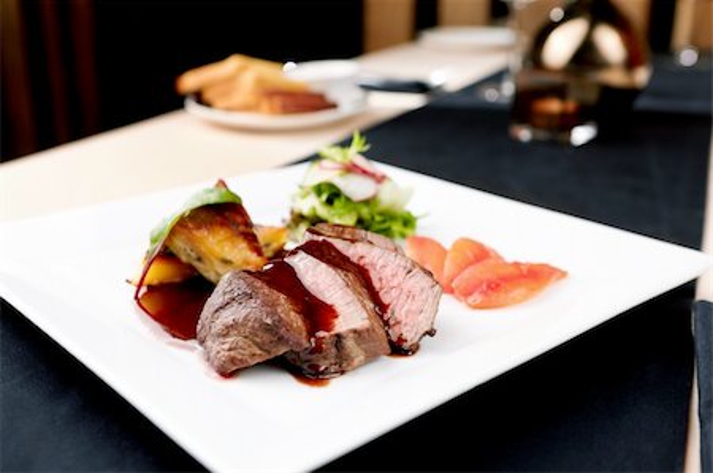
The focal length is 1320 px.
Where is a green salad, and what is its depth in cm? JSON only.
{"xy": [350, 195], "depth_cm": 78.3}
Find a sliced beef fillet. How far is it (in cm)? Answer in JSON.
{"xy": [347, 307], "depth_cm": 61.2}
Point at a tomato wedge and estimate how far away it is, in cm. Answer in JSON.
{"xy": [503, 282], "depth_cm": 68.7}
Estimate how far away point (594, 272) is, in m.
0.714
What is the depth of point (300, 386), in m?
0.599
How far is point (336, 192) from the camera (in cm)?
78.3
